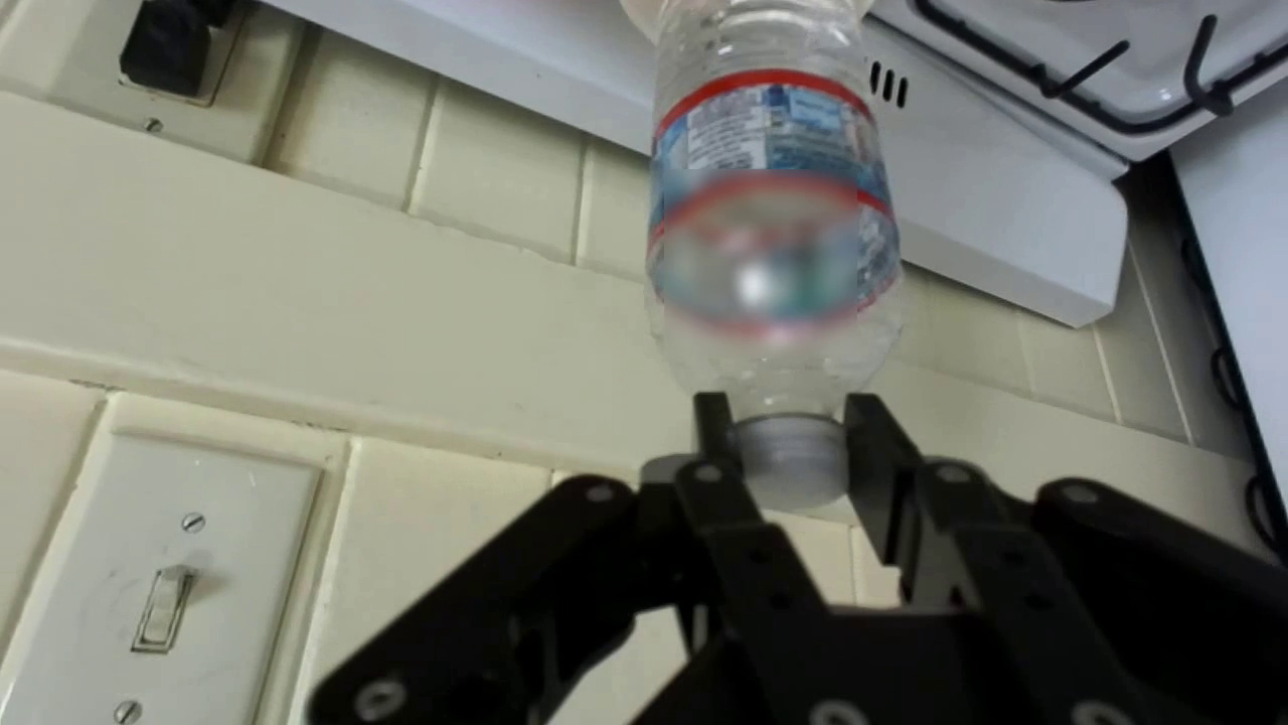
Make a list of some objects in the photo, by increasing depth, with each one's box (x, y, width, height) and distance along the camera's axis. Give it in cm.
- white light switch: [0, 435, 319, 290]; 24.3 cm
- black power plug: [120, 0, 91, 97]; 29.8 cm
- white gas stove: [270, 0, 1018, 326]; 48.5 cm

